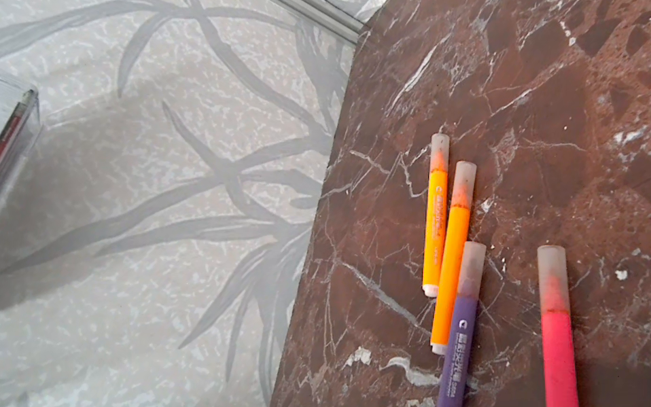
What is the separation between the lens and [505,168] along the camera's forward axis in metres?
0.31

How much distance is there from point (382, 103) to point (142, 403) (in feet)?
1.46

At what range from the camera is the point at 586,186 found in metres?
0.23

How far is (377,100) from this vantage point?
1.924 ft

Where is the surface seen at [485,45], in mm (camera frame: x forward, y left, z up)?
(383, -141, 131)

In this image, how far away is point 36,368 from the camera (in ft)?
1.95

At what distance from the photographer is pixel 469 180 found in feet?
1.09

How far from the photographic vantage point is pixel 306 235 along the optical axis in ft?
2.38

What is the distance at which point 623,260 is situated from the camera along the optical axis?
20.0 cm

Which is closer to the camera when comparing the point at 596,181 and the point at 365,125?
the point at 596,181

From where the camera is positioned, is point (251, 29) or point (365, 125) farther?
point (251, 29)

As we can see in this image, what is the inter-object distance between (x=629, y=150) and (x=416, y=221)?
8.23 inches

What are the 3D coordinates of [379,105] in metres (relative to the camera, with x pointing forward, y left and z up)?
(0.573, -0.071, 0.114)

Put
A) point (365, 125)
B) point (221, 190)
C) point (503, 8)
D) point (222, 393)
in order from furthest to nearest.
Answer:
point (221, 190) → point (222, 393) → point (365, 125) → point (503, 8)

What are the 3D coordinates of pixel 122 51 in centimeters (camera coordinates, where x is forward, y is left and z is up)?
(68.4, 25.2, 18.7)

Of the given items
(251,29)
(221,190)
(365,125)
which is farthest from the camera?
(251,29)

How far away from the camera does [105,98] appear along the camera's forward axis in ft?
2.19

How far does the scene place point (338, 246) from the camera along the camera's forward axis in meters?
0.56

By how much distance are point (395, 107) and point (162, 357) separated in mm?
410

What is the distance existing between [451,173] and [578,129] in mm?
130

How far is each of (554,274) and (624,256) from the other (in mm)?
38

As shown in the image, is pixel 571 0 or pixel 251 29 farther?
pixel 251 29

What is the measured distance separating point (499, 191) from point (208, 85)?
519mm
